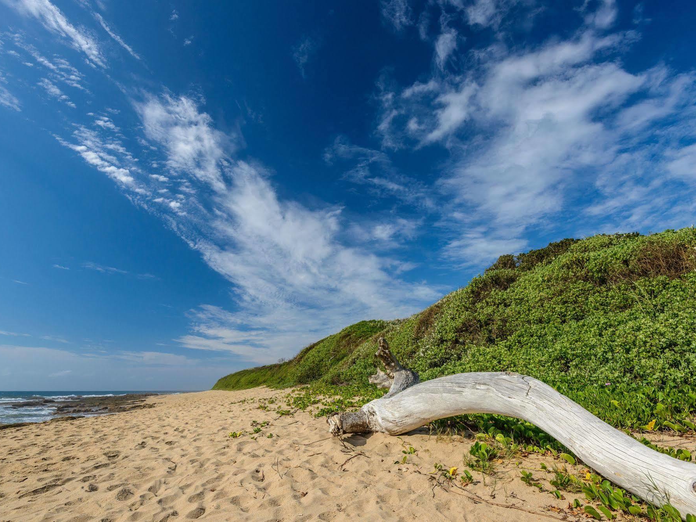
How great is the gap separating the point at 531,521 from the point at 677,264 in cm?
996

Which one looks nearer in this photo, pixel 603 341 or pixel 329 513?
pixel 329 513

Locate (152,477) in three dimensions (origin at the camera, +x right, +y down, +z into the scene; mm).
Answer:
(-3096, 3440, 5201)

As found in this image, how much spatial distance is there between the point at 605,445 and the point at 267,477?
4312 mm

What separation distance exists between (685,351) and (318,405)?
9043 millimetres

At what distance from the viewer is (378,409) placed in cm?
635

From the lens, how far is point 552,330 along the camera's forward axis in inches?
391

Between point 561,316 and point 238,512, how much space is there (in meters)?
10.2

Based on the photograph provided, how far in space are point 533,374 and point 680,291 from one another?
4031mm

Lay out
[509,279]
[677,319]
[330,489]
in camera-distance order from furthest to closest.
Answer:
1. [509,279]
2. [677,319]
3. [330,489]

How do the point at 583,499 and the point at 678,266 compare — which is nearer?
the point at 583,499

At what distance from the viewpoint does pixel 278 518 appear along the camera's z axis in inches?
145

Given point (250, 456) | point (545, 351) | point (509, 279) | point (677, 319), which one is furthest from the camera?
point (509, 279)

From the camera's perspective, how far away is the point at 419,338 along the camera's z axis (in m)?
16.1

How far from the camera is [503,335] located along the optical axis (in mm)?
11659

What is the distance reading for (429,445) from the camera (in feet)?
18.2

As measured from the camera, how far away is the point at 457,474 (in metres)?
4.45

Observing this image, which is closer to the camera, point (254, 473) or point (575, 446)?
point (575, 446)

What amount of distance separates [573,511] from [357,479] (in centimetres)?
244

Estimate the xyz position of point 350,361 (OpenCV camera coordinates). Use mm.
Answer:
(92, 5999, 19989)

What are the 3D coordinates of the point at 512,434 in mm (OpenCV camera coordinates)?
(2499, 2659, 5240)

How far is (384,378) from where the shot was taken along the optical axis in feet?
29.6

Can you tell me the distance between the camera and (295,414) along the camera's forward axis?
975 centimetres
